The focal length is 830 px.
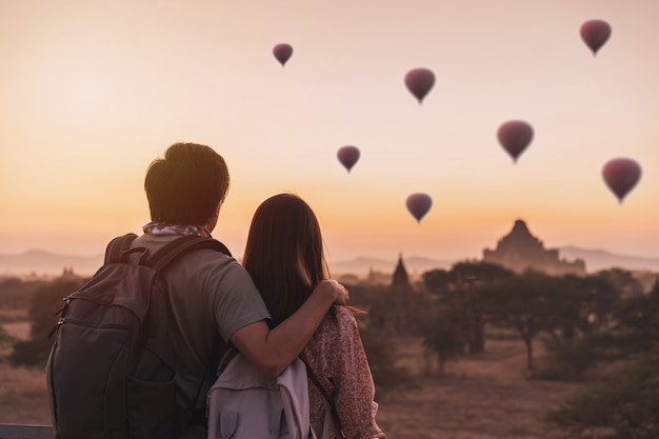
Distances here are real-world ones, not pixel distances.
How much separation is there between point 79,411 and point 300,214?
70 centimetres

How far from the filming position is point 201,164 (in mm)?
2113

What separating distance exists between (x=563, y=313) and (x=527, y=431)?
25.2ft

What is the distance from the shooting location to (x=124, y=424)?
1883mm

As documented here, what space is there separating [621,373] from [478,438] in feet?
43.5

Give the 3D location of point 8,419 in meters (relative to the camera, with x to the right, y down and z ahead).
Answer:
(-21.37, 13.34, 55.41)

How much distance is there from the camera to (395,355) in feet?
178

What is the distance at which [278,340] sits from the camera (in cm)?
194

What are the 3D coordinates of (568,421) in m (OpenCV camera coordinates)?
(12.17, 10.27, 42.22)

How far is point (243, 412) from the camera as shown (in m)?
1.95

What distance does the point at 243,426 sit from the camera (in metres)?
1.94

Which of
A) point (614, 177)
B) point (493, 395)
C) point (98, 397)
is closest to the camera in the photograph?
point (98, 397)

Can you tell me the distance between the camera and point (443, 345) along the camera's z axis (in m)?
57.5

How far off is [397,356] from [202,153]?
52.1 metres

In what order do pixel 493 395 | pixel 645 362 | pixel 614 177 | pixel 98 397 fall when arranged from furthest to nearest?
pixel 493 395 → pixel 645 362 → pixel 614 177 → pixel 98 397

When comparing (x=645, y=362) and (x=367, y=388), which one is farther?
(x=645, y=362)

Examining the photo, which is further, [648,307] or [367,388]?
[648,307]

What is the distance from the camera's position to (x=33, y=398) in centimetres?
5884

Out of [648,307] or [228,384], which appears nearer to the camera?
[228,384]

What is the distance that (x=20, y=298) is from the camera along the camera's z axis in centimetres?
7656

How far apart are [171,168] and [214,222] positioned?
18 cm

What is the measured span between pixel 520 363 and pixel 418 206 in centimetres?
2864

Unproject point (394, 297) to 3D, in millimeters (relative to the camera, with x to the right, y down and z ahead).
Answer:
(4820, 5800, 61875)
